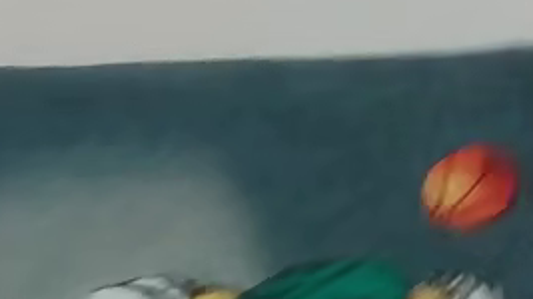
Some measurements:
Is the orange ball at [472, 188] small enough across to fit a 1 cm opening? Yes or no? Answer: No
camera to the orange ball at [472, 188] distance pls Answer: 350 mm
